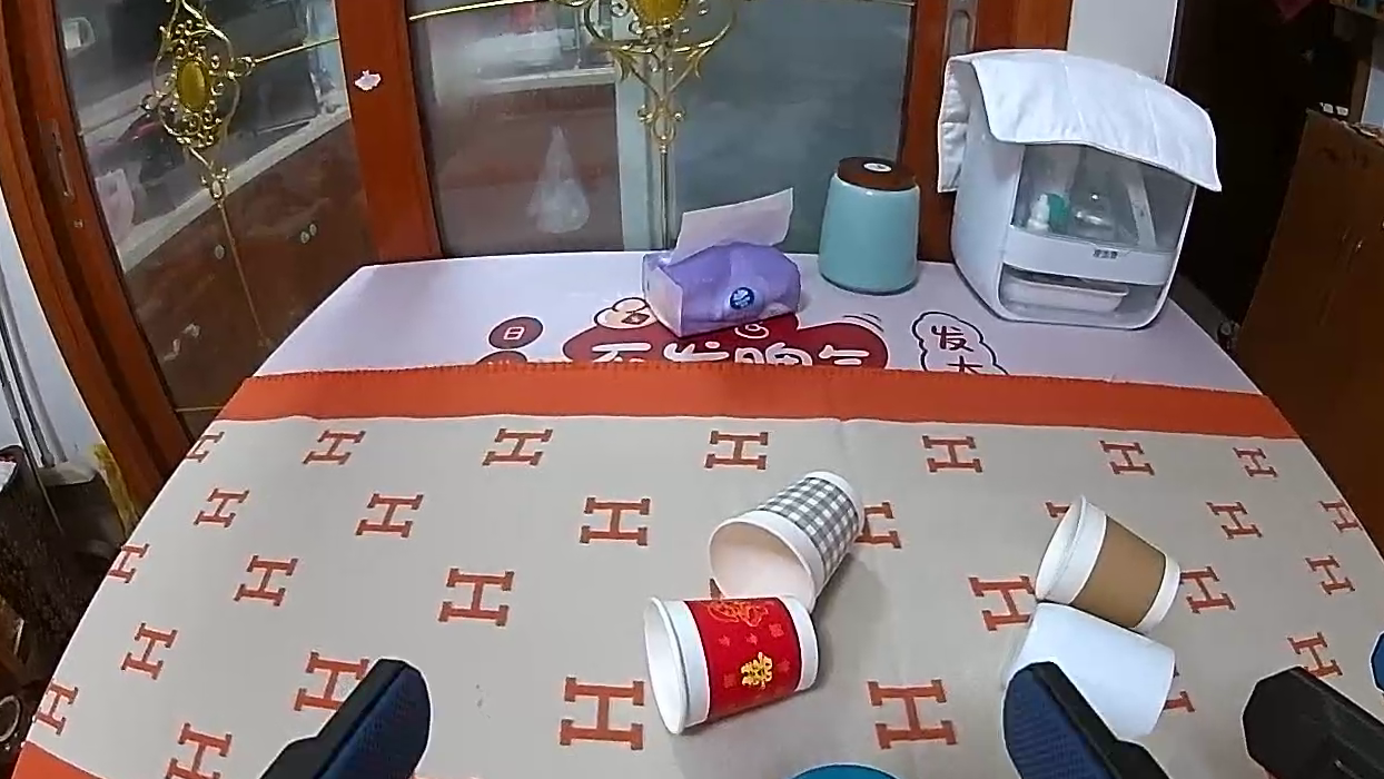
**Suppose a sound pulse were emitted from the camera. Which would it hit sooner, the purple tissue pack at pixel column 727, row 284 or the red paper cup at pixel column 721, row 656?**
the red paper cup

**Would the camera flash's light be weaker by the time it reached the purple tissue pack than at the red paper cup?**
yes

